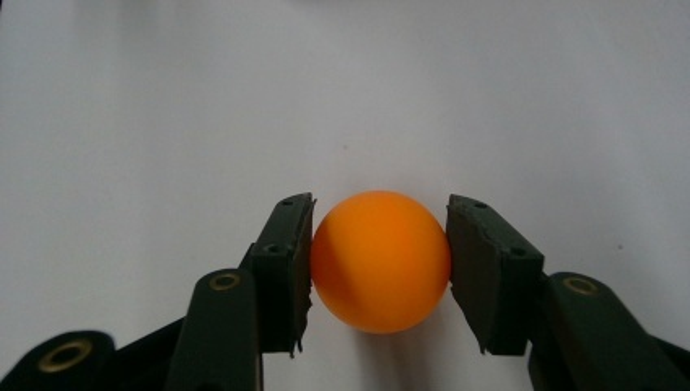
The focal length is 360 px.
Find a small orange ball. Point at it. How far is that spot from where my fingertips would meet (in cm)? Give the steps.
Where the fingertips would meet: at (372, 216), depth ≈ 11.2 cm
Small orange ball: at (379, 245), depth ≈ 7.2 cm
Forward = object depth - fingertip depth = 7.2 - 11.2 = -4.0 cm
Right of the fingertips ≈ -0.2 cm
Down from the fingertips ≈ 0.4 cm
Distance = sqrt(forward^2 + right^2 + down^2) = sqrt((-4.0)^2 + (-0.2)^2 + 0.4^2) = 4.0 cm
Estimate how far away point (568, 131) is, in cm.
13.8
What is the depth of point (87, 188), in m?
0.151
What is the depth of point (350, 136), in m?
0.147
